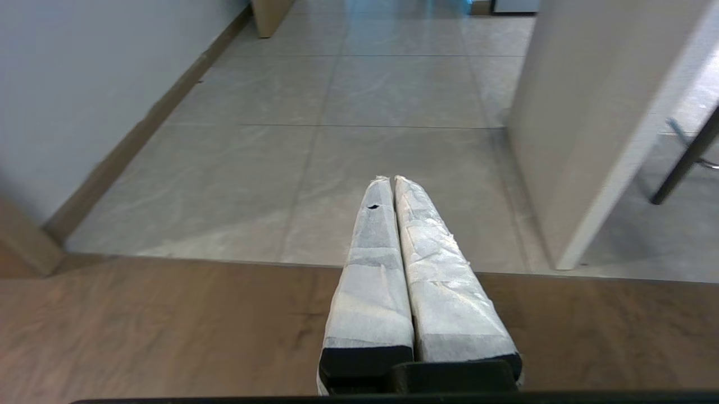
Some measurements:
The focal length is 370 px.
- Compare pixel column 618, row 133 with pixel column 572, row 108: which one is closer to the camera?
- Should be pixel column 618, row 133.
- Compare pixel column 395, row 163 with pixel column 303, row 249: which one is closer to the camera?
- Should be pixel column 303, row 249.
- Compare pixel column 559, row 133 with pixel column 145, row 376: which one is closer to the camera?
- Should be pixel column 145, row 376.
- What is the depth value of pixel column 495, row 215? A rough figure will do.
- Estimated at 0.99m.
